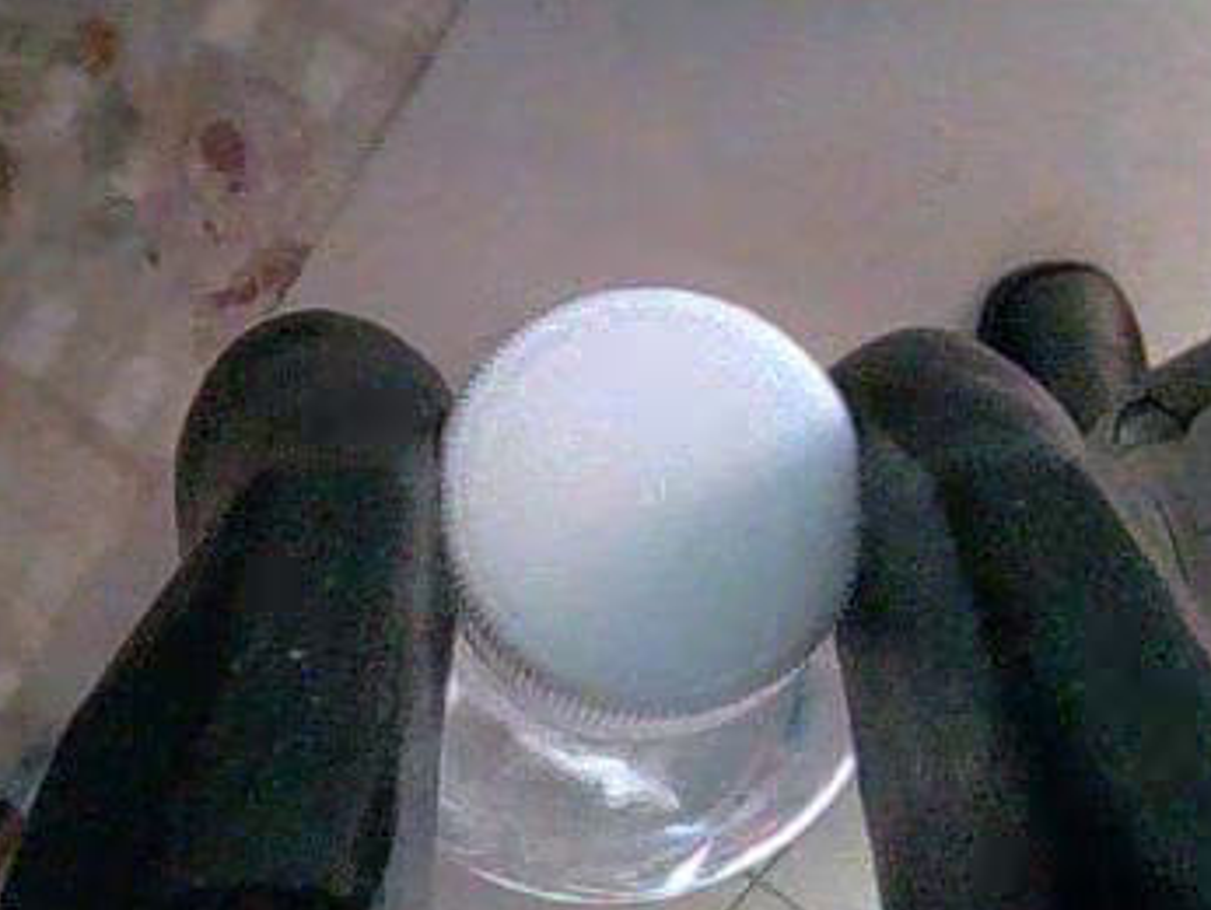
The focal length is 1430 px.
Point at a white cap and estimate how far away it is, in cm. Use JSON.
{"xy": [652, 512], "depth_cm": 8.6}
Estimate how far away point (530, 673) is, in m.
0.09
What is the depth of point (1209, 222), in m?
0.60
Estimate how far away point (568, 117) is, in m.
0.64
